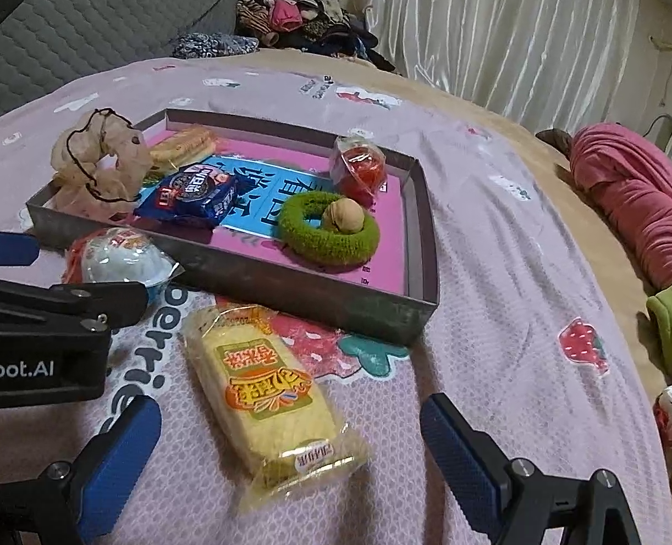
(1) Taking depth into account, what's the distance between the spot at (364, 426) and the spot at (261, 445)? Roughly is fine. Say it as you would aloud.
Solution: six centimetres
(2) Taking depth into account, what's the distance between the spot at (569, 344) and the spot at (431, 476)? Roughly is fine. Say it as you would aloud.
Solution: eighteen centimetres
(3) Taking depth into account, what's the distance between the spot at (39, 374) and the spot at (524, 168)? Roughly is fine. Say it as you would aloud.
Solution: seventy-two centimetres
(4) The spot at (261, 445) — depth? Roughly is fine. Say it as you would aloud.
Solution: ten centimetres
